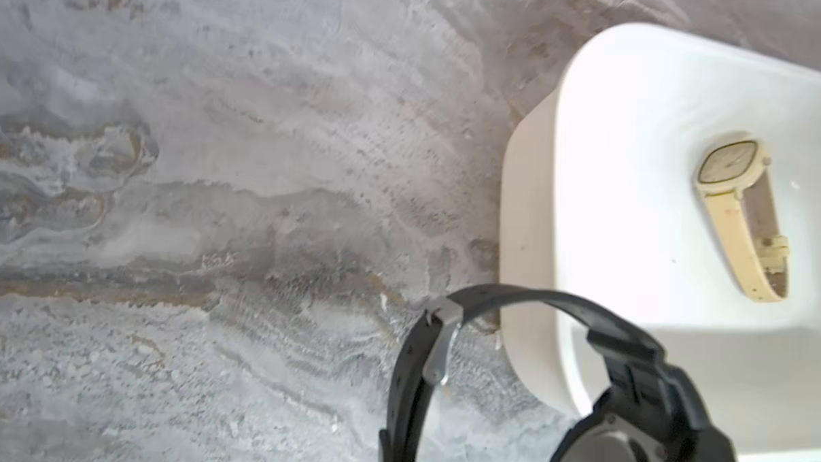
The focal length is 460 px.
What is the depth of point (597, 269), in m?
0.238
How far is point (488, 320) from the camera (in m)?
0.220
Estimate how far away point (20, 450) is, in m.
0.159
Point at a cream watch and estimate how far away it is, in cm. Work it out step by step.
Position in the image: (734, 188)
Edges: (727, 144), (760, 301)
Span in pixels = √((760 − 727)² + (301 − 144)²) = 160 px
Real span ≈ 8.5 cm
Depth = focal length × real span / span in pixels = 460 × 8.5 / 160 = 24.4 cm
